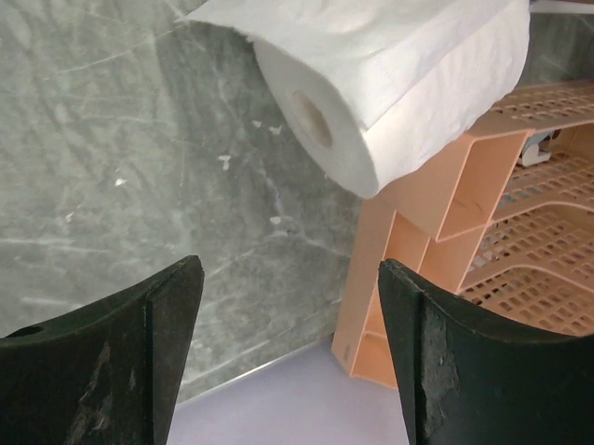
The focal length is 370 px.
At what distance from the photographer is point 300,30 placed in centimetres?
14.3

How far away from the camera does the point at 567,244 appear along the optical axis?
0.42m

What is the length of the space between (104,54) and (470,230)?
0.907 feet

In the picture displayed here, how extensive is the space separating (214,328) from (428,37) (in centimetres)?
29.0

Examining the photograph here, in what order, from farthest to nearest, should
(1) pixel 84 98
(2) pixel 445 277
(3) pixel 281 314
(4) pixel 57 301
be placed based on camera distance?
(3) pixel 281 314
(2) pixel 445 277
(4) pixel 57 301
(1) pixel 84 98

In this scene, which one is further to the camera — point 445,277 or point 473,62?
point 445,277

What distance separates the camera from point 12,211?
0.20 meters

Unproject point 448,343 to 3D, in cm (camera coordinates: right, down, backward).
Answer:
(3.5, 2.8, -8.3)

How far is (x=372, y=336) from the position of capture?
41.8 cm

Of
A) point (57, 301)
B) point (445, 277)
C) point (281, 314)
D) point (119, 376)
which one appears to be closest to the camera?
point (119, 376)

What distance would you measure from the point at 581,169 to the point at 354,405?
0.38m

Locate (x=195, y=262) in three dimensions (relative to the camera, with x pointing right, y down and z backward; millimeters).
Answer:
(-38, 15, -139)

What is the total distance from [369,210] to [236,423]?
0.28m

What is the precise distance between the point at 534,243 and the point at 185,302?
426 millimetres

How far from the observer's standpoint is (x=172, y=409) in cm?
11.6

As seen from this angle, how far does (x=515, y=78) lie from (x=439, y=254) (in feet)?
0.59

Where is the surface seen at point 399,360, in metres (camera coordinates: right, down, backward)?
(0.034, 0.046, -0.121)

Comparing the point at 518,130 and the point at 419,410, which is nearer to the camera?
the point at 419,410

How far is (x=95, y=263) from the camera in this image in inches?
9.69

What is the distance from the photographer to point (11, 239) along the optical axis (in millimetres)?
213

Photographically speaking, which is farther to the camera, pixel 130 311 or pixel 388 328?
pixel 388 328

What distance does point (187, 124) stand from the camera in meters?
0.23

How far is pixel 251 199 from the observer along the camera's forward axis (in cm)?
28.1
